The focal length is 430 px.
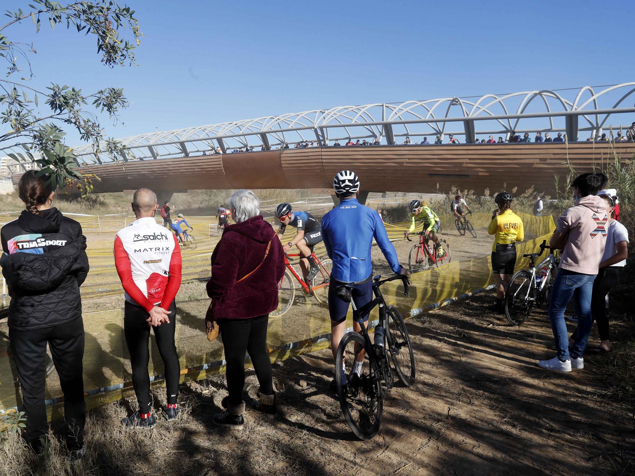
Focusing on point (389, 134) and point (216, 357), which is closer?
point (216, 357)

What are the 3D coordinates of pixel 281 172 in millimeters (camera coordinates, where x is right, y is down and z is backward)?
(-2323, -4235, -27541)

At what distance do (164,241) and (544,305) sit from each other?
6.70 meters

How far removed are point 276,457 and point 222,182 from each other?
29.9m

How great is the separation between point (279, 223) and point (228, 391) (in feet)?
64.5

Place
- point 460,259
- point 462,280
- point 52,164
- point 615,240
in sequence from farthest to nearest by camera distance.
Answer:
point 460,259
point 462,280
point 615,240
point 52,164

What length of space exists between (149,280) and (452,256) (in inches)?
448

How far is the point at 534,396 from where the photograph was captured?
168 inches

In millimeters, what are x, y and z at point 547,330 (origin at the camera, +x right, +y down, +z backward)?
(3277, 1326, -6250)

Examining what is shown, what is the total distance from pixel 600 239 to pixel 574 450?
216cm

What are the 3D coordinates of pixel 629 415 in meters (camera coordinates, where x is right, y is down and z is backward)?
(2.72, 1.55, -3.86)

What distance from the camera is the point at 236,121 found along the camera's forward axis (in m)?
29.4

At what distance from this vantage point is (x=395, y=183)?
23961mm

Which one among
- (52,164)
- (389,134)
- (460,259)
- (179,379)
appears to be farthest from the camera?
(389,134)

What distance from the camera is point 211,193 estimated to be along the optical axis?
53.5m

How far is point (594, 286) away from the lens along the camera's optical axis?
5062 millimetres

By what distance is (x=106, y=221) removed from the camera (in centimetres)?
2762

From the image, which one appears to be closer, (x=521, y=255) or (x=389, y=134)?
(x=521, y=255)

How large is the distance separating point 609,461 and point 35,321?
4191mm

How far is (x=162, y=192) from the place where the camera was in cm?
3646

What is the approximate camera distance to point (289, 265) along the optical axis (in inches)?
278

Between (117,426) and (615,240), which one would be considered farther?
(615,240)

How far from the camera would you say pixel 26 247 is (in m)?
2.72
